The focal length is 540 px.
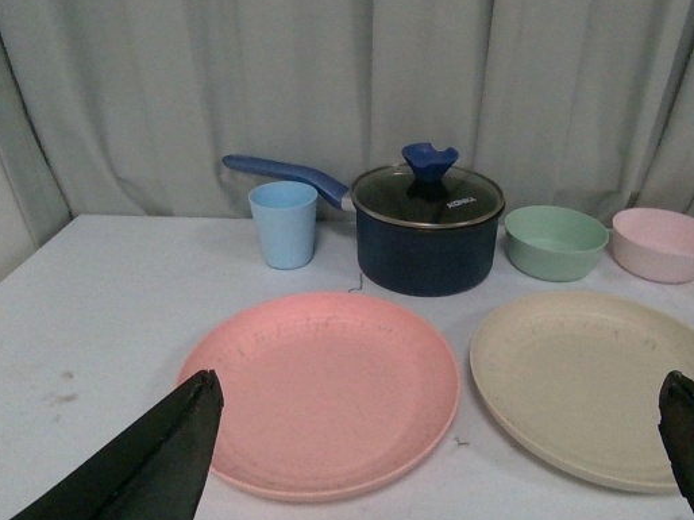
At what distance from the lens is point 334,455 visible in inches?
15.52

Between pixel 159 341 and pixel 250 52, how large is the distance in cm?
31.9

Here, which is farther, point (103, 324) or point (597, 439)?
point (103, 324)

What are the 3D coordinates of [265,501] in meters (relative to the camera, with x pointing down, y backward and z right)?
(0.166, -0.371, -0.056)

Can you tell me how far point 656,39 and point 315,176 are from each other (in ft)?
1.321

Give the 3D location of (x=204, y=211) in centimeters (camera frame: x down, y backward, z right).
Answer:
(-6.5, -73.1, -18.9)

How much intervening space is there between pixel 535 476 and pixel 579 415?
0.236 feet

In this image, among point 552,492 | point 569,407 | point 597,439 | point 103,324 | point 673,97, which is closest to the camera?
point 552,492

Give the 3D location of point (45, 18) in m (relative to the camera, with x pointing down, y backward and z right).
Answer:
(-0.255, -0.584, -0.317)

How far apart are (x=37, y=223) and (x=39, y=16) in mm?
242

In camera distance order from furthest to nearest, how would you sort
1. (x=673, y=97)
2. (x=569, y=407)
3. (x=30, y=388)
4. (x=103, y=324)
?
(x=673, y=97), (x=103, y=324), (x=30, y=388), (x=569, y=407)

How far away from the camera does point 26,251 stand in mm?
676

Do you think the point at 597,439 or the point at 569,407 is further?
the point at 569,407

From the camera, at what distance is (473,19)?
1.826 ft

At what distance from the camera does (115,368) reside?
0.494 m

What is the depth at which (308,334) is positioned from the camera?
51.4 centimetres

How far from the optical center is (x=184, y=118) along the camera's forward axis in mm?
643

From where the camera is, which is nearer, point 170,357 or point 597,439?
point 597,439

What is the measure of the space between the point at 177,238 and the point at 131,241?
2.23 inches

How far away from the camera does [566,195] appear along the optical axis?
26.90 inches

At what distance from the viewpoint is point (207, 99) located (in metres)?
0.634

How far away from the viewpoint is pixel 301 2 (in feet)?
1.838

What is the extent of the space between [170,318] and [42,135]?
30.7cm
